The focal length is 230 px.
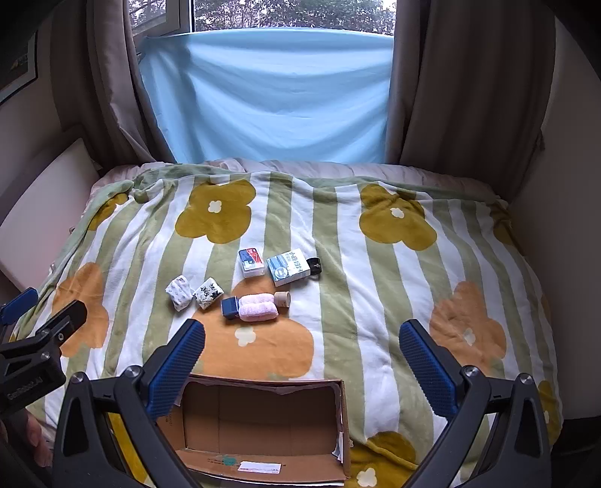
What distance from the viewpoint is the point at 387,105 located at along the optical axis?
1.809 feet

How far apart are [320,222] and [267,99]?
0.461m

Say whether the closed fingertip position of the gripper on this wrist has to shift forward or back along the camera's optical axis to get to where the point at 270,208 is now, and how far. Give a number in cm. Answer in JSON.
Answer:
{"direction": "forward", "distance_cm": 31.2}

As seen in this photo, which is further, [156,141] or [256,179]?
[156,141]

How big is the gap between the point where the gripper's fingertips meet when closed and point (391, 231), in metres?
0.350

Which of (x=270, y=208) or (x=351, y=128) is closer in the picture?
(x=270, y=208)

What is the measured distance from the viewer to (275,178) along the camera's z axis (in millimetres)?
487

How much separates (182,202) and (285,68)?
473 mm

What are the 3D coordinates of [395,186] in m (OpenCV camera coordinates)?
(0.225, -0.167, 0.495)

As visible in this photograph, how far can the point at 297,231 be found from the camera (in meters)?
0.411

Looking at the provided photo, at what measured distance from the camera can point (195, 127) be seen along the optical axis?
645mm

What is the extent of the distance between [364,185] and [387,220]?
0.106 m

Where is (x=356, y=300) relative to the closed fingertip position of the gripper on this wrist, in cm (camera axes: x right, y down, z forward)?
(8.3, 2.7, 20.5)

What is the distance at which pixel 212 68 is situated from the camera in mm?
490

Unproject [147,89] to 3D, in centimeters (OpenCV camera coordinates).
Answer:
(-50.5, -55.6, 48.7)

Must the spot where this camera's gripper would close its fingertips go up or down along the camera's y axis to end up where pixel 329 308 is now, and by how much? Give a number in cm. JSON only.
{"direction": "down", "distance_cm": 3.7}

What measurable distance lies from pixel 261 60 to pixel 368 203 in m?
0.518

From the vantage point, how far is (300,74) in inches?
20.07

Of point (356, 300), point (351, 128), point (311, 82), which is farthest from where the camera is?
point (351, 128)

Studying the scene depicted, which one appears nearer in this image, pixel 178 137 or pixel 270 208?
pixel 270 208

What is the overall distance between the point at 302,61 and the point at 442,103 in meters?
0.413

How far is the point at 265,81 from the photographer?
0.530m

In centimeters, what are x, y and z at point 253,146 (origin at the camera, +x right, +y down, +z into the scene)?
(-15.0, -36.3, 68.4)

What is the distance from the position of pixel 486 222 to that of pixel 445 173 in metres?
0.268

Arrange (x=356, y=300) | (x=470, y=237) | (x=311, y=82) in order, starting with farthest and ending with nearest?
(x=311, y=82)
(x=470, y=237)
(x=356, y=300)

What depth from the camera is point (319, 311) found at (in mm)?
326

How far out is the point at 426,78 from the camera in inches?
15.89
